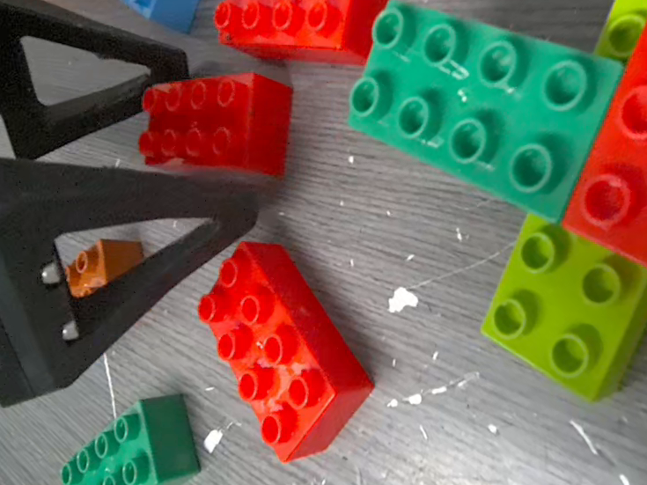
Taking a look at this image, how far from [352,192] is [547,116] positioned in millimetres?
95

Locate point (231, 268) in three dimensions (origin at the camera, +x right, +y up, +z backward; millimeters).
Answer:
(-29, -8, -209)

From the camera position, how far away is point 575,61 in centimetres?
11.1

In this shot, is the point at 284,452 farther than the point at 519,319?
Yes

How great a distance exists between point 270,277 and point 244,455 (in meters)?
0.073

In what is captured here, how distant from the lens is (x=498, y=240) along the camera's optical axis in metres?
0.164

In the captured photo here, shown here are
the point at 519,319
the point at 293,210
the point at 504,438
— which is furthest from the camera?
the point at 293,210

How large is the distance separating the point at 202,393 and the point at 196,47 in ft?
0.460

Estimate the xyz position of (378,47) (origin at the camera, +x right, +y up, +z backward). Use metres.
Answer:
(0.014, 0.046, -0.147)

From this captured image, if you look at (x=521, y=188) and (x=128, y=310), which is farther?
(x=128, y=310)

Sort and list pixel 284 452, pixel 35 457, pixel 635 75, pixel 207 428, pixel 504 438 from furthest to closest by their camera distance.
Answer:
pixel 35 457 → pixel 207 428 → pixel 284 452 → pixel 504 438 → pixel 635 75

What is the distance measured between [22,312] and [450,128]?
12.5 cm

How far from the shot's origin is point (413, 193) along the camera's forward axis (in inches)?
7.34

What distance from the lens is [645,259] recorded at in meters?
0.100

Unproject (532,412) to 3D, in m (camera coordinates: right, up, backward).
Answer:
(0.057, -0.043, -0.153)

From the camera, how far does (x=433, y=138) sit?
0.137 meters

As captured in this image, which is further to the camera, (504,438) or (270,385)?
(270,385)

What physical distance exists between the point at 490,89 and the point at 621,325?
0.056 m

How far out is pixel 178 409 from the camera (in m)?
0.261

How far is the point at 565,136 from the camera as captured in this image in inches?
4.49

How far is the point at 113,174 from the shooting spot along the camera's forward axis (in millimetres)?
184

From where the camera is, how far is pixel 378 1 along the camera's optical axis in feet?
0.624

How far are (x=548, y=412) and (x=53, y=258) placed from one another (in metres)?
0.141
